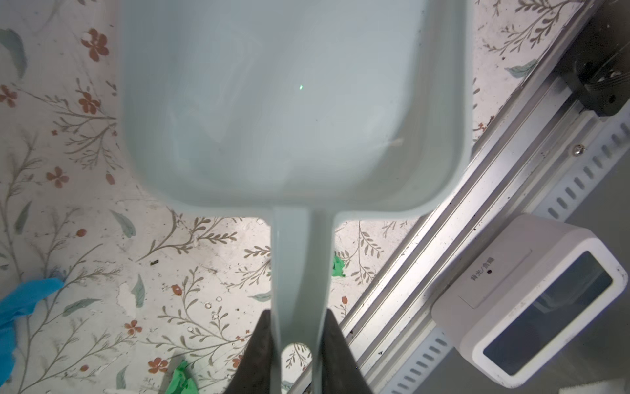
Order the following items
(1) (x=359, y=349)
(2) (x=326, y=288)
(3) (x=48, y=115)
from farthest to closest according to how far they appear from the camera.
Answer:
1. (1) (x=359, y=349)
2. (3) (x=48, y=115)
3. (2) (x=326, y=288)

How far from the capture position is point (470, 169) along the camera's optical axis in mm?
198

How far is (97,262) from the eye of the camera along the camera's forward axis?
0.184 metres

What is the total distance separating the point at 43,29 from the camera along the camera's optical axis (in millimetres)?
142

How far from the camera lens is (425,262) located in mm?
219

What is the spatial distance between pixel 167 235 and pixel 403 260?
215mm

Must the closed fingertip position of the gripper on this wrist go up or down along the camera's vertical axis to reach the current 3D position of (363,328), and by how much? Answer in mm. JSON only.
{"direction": "down", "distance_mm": 79}

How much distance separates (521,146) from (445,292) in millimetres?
145

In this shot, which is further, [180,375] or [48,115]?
[180,375]

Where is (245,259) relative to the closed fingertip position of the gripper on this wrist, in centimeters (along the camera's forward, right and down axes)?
(10.3, -4.4, 0.2)

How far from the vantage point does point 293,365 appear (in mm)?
232

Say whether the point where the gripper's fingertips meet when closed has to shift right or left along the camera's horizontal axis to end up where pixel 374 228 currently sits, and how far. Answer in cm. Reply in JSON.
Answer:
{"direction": "right", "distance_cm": 7.3}

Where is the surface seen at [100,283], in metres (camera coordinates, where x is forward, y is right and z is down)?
(0.188, -0.167, 0.070)

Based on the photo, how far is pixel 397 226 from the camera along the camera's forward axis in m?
0.206

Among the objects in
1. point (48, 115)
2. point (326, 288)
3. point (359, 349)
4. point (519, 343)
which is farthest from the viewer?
point (359, 349)

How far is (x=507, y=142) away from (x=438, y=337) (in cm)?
19.8

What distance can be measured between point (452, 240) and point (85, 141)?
1.055 feet

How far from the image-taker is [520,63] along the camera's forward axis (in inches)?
7.10

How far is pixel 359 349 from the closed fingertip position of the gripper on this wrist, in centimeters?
19.0

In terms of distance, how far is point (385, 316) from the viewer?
9.06 inches

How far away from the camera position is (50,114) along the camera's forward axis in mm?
154

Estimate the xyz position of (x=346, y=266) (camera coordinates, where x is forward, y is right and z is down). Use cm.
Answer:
(21.0, 4.8, 6.3)

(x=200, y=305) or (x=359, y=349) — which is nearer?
(x=200, y=305)

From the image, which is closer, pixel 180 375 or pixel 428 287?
pixel 180 375

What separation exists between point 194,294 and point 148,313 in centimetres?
4.4

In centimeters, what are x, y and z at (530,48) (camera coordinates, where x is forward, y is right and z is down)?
(17.8, 18.9, -11.1)
